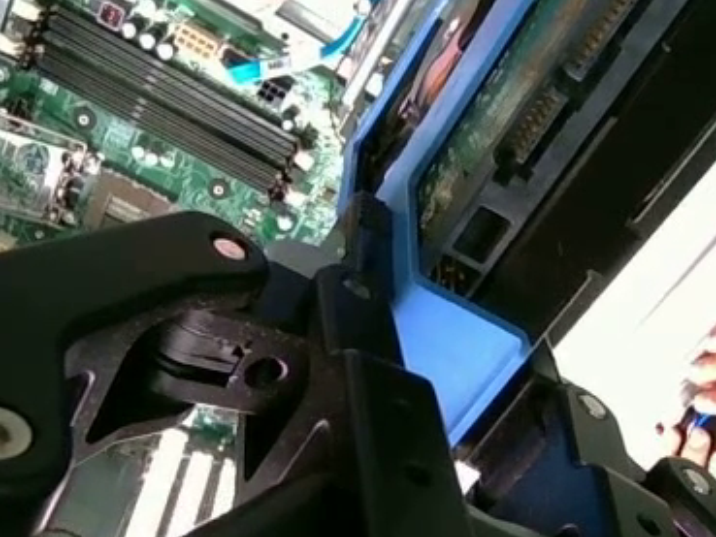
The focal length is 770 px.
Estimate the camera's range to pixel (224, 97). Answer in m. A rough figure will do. ~0.38 metres.
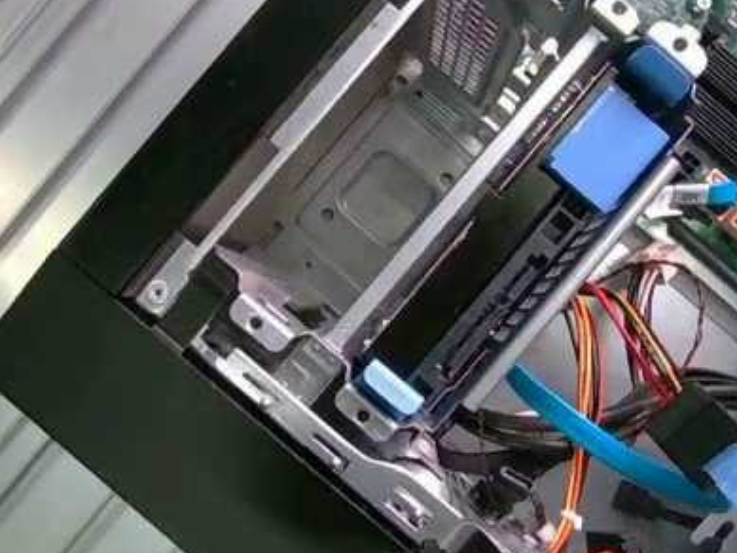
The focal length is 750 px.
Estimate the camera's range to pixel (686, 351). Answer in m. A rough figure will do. ~0.33 metres.
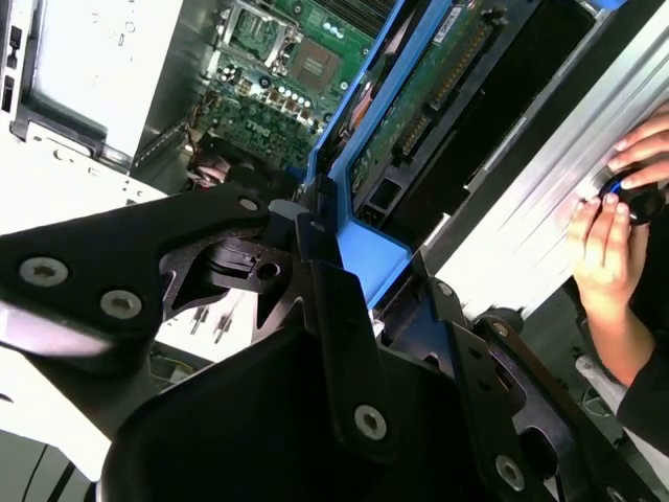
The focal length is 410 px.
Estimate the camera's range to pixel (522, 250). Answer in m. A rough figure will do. ~0.54 metres.
